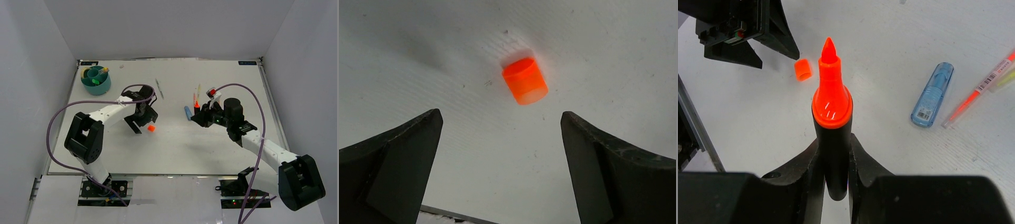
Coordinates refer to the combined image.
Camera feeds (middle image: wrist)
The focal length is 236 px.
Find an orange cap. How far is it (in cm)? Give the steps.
Location: (525, 80)
Edges: (515, 61), (535, 101)
Size in pixels = sqrt((535 - 515)^2 + (101 - 61)^2) = 45 px
Real size ≈ 3.5 cm
Depth = focal length * real size / size in pixels = 236 * 3.5 / 45 = 18.4 cm
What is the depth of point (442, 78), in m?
0.180
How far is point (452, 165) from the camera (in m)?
0.253
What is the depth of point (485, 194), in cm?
30.2
